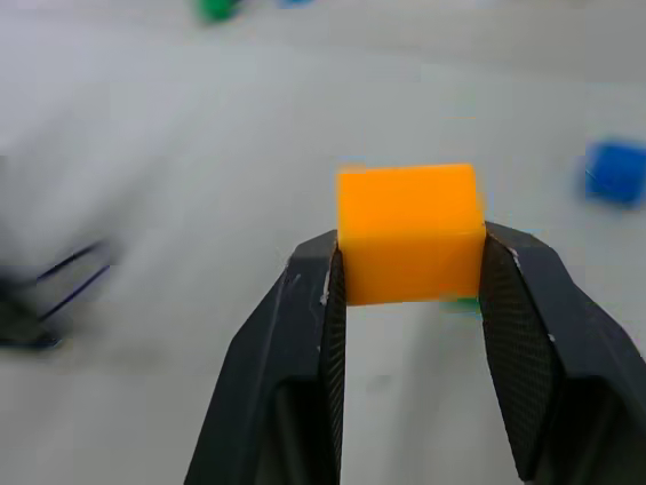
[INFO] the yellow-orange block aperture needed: 2.9 centimeters
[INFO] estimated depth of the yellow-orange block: 8.7 centimeters
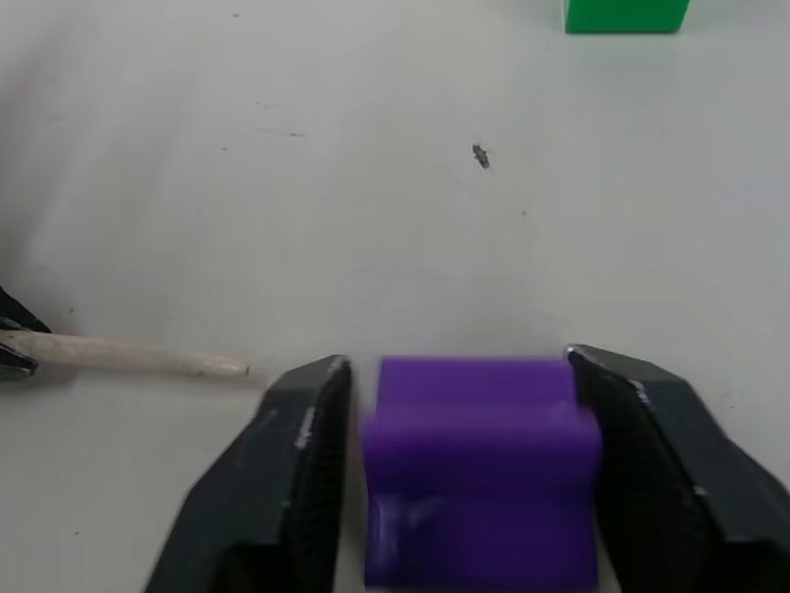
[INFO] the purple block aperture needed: 3.1 centimeters
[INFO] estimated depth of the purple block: 7.6 centimeters
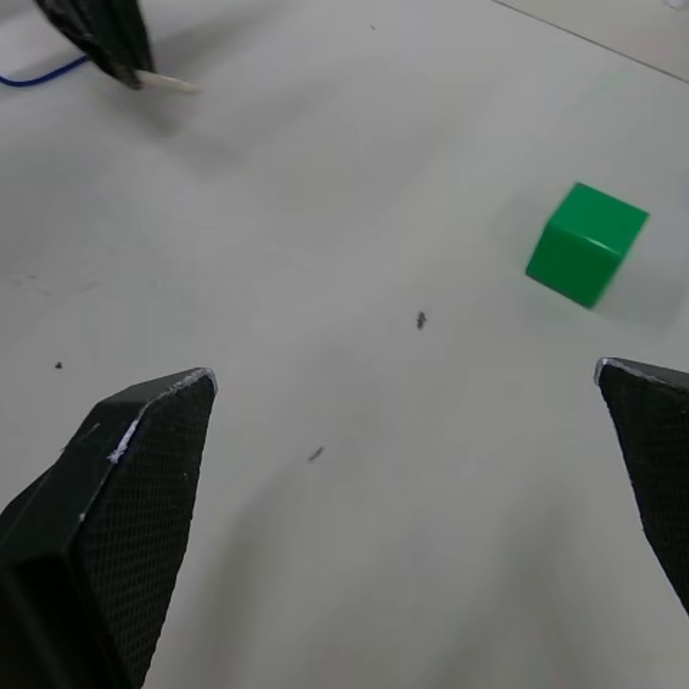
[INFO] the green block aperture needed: 2.9 centimeters
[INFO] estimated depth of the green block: 19.9 centimeters
